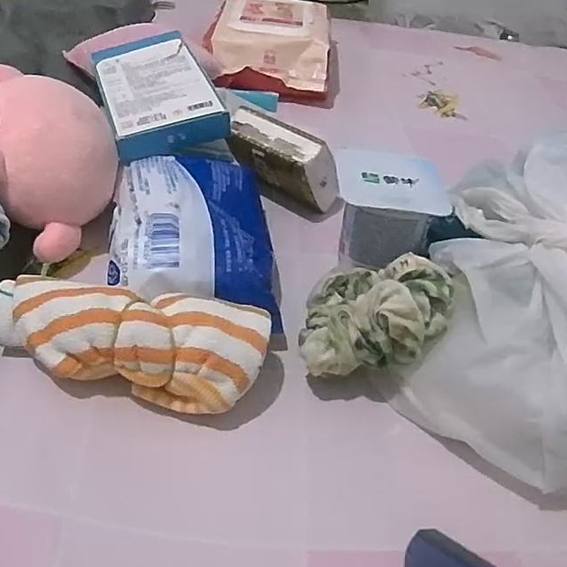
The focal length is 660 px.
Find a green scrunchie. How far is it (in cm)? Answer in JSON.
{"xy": [375, 321], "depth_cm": 28.5}
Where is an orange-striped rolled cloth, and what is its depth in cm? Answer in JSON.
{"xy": [137, 342], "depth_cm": 28.6}
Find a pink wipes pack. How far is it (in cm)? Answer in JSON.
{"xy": [270, 39], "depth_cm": 52.1}
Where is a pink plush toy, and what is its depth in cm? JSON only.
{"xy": [42, 152], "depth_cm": 33.1}
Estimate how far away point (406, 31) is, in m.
0.706
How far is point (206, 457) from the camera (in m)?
0.297
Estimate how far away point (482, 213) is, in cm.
32.7
